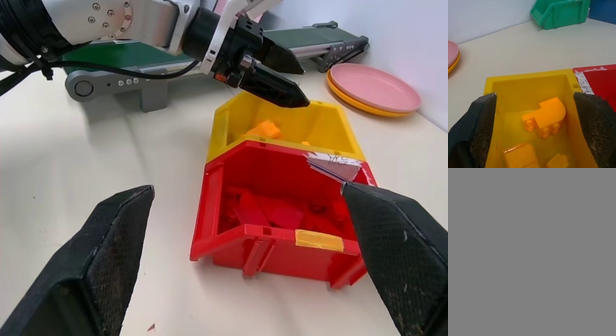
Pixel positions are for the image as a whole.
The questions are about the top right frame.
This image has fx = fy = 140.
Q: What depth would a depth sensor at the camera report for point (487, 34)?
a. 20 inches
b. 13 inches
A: a.
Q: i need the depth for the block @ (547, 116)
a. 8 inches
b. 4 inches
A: a.
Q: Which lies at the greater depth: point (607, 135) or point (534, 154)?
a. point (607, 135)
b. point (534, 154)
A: b.
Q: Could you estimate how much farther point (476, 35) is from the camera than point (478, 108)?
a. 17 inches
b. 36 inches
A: a.
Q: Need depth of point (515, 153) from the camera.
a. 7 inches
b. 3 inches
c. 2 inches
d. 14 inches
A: a.
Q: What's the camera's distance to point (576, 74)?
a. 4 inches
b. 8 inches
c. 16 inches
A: b.
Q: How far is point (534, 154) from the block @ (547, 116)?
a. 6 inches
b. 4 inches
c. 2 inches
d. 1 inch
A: c.
